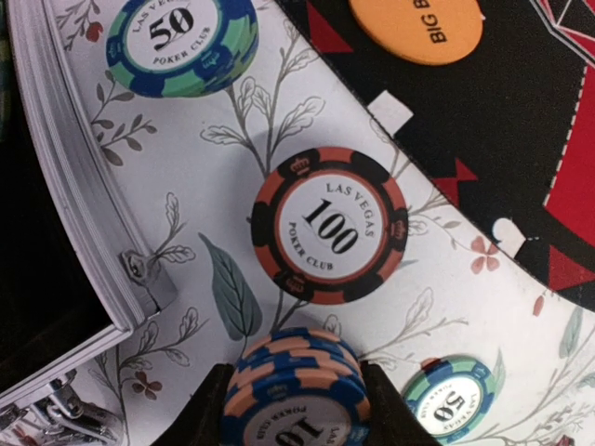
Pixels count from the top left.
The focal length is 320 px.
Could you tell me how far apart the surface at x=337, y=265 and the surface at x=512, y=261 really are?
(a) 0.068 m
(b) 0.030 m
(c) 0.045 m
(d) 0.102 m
(a) 0.068 m
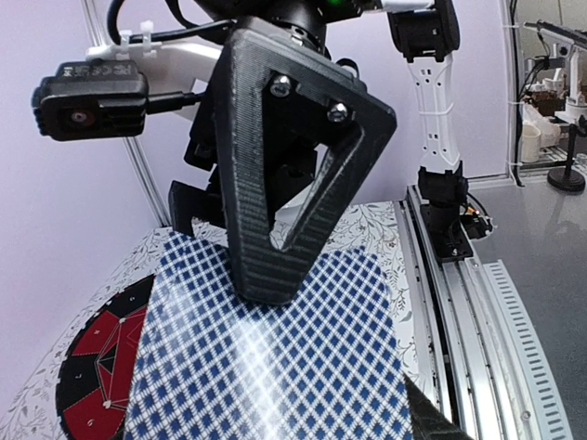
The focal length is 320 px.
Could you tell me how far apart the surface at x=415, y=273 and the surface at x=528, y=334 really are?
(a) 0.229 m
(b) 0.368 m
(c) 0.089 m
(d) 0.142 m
(a) 0.229 m
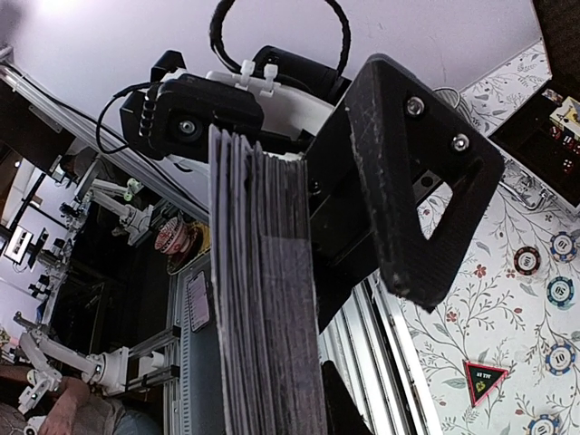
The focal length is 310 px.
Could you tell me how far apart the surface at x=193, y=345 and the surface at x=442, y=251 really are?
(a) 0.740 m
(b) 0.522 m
(a) 0.740 m
